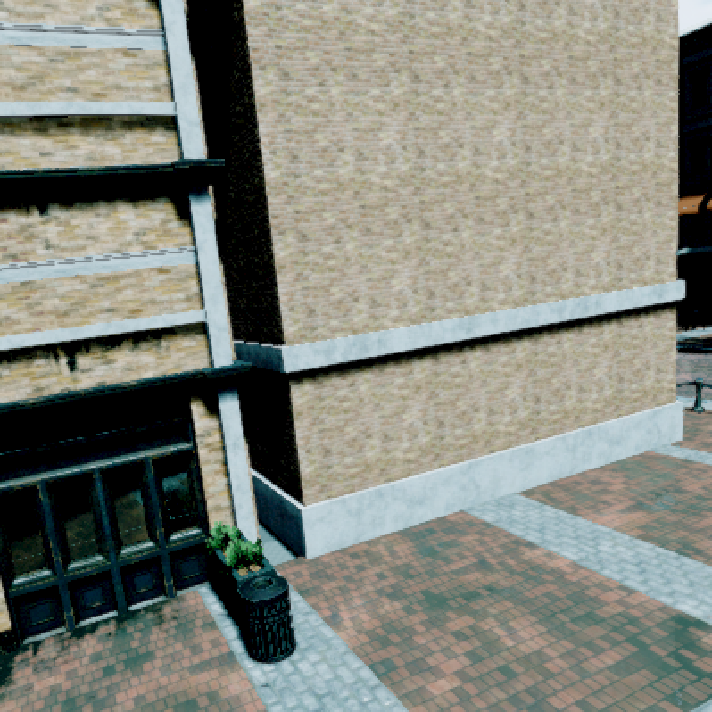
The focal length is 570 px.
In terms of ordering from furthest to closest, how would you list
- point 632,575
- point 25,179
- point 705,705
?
1. point 632,575
2. point 25,179
3. point 705,705

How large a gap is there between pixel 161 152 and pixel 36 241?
207 centimetres

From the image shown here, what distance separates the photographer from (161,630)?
7.37 m

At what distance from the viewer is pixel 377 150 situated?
9.48 meters

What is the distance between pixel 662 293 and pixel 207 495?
10.3 metres

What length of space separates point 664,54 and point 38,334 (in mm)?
12814

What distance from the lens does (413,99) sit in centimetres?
975

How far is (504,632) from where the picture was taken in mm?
7079

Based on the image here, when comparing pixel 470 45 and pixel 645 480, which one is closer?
pixel 470 45

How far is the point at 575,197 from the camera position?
11.7 meters

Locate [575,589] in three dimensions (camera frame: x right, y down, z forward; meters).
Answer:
(2.88, 3.17, 7.96)

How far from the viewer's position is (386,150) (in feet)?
31.4

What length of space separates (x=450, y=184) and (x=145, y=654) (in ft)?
28.4

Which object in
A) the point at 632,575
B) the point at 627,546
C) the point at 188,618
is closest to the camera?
the point at 188,618

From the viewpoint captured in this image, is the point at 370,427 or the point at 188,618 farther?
the point at 370,427

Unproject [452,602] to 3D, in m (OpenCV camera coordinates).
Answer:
(1.26, 3.36, 7.78)

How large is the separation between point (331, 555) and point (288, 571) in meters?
0.82

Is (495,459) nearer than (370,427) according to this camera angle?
No

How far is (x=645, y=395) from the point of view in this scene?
13235mm

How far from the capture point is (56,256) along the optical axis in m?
7.08

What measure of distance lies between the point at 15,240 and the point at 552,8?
9898mm

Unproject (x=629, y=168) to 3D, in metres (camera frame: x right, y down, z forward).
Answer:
(5.23, -3.61, 12.40)

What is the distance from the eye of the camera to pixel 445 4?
32.6 feet
